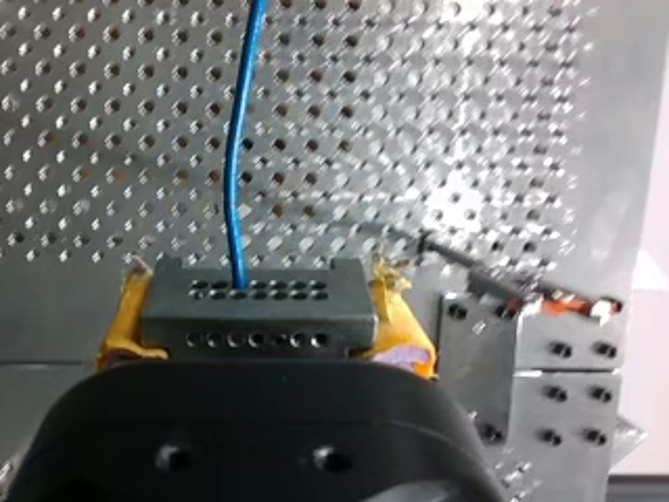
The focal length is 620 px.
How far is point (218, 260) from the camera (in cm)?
39.3
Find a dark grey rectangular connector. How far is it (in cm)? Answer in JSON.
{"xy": [302, 312], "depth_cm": 11.8}
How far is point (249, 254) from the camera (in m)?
0.393
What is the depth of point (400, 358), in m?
0.120
